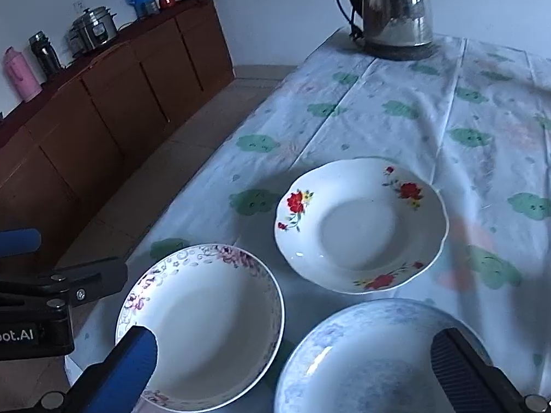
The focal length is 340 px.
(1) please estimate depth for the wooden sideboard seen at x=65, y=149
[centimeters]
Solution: 148.2cm
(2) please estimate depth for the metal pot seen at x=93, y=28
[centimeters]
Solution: 140.2cm
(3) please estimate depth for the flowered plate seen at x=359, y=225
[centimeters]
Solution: 36.1cm
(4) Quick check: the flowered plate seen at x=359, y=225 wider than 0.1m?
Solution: yes
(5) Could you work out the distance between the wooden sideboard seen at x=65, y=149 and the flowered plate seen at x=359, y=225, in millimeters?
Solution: 1779mm
